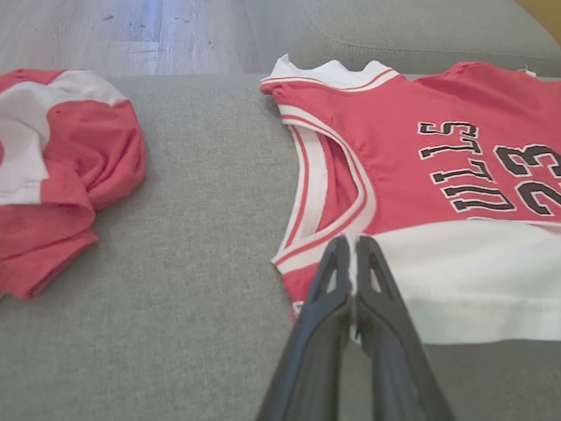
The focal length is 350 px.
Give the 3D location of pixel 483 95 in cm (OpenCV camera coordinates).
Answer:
(22.0, -12.8, 35.2)

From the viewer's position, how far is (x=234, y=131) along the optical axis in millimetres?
316

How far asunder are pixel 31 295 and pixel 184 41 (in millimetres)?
1090

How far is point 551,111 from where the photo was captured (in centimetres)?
35.2

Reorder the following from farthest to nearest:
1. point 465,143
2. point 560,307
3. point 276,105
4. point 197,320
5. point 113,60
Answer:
1. point 113,60
2. point 276,105
3. point 465,143
4. point 197,320
5. point 560,307

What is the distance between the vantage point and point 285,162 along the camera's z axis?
29.0 centimetres

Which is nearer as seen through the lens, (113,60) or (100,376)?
(100,376)

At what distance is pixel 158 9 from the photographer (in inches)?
49.15

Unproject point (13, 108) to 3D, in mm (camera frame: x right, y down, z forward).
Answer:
(-161, -62, 243)

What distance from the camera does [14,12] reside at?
3.830ft

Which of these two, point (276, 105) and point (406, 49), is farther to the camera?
point (406, 49)

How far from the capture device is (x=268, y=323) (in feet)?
0.687

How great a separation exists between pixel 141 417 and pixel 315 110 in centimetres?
24.9

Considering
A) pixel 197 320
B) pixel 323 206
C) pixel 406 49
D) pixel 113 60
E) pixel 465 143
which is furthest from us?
pixel 113 60

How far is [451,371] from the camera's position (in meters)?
0.192

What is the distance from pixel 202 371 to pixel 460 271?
14.4 centimetres

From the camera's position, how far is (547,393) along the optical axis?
185 mm

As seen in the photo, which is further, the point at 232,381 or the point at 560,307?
the point at 232,381

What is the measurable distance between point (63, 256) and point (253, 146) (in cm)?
15.1

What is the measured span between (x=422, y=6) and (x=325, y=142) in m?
0.478

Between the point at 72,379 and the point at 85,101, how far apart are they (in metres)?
0.173

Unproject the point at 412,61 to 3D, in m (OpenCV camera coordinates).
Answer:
(0.218, -0.250, 0.559)

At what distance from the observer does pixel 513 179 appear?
0.909 ft
